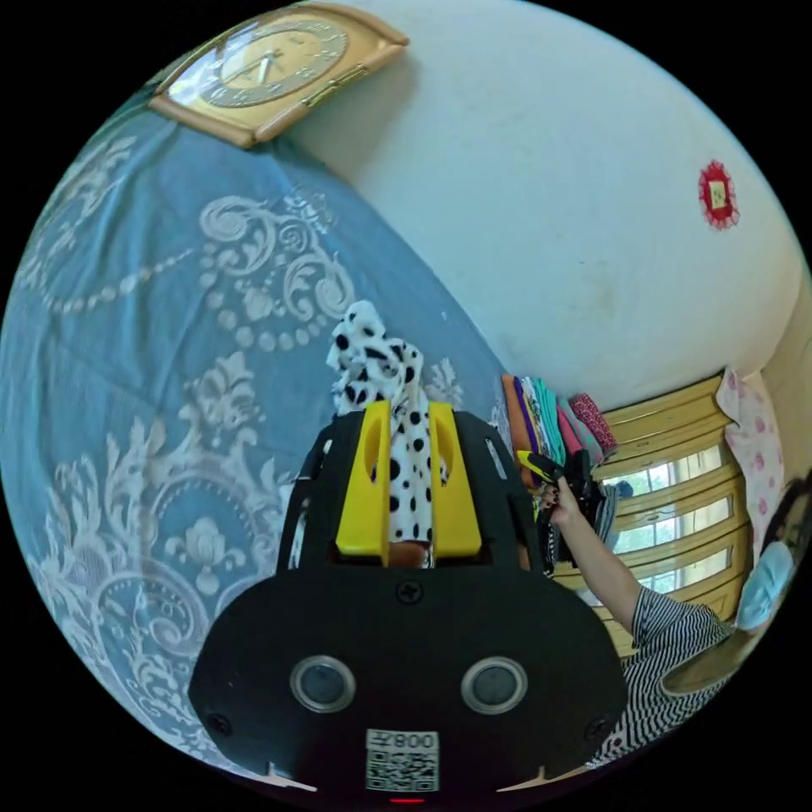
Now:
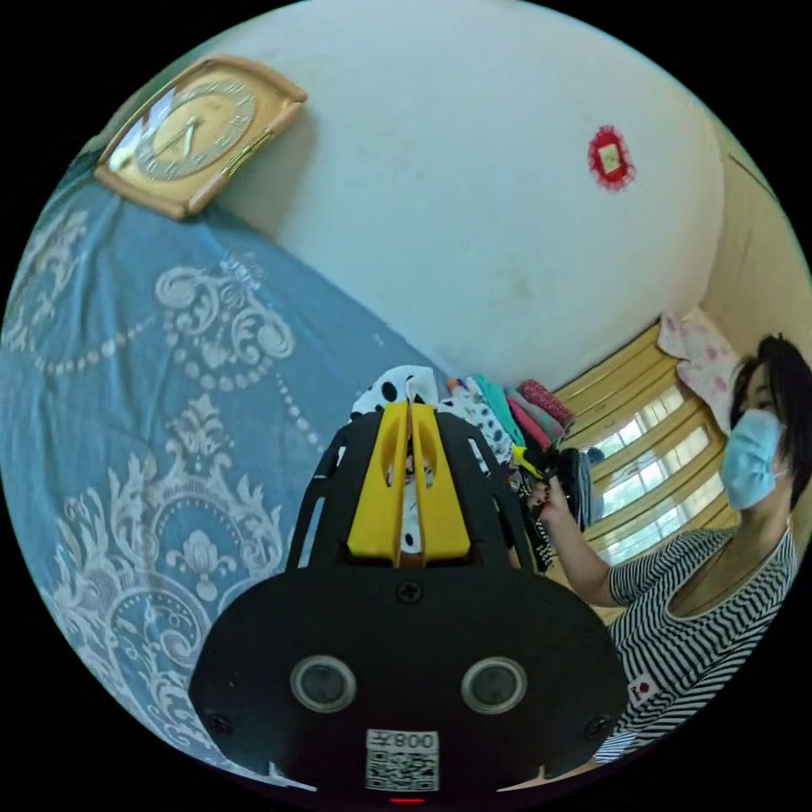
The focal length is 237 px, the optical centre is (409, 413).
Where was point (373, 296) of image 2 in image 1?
[449, 268]
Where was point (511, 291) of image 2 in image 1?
[593, 299]
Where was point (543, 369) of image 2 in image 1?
[601, 387]
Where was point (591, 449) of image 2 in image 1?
[622, 482]
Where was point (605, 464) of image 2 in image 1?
[631, 502]
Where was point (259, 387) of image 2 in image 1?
[306, 351]
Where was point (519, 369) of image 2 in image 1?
[581, 381]
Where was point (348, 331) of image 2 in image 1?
[417, 300]
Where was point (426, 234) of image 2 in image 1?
[521, 215]
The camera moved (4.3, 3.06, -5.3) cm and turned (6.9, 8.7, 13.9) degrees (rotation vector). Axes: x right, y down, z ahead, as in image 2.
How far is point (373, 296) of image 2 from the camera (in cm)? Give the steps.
Match in image 1: (449, 268)
Lens distortion: too large to triangulate
Depth by eye ≈ 75.9 cm
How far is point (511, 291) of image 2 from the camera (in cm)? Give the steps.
Match in image 1: (593, 299)
Lens distortion: too large to triangulate
Depth by eye ≈ 88.5 cm
